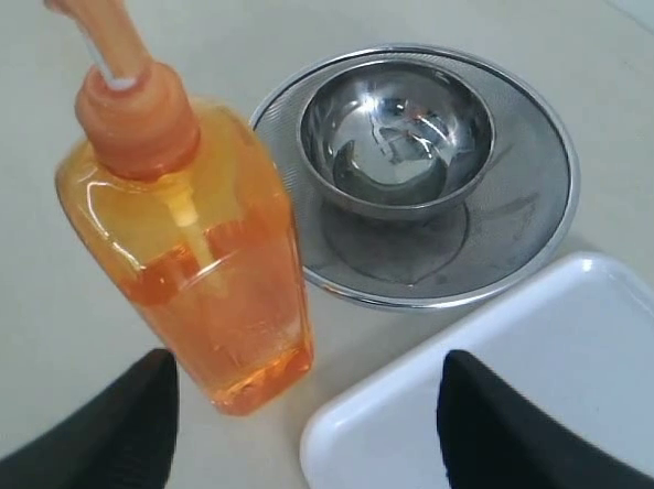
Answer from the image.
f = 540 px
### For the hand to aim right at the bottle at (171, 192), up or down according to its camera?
up

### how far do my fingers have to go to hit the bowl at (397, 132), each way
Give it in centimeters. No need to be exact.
7 right, 1 up, 31 forward

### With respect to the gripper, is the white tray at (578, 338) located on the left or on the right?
right

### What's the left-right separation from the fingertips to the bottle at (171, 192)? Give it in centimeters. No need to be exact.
5 left

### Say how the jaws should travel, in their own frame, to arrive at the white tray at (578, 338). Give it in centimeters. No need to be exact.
18 right, 11 down, 21 forward

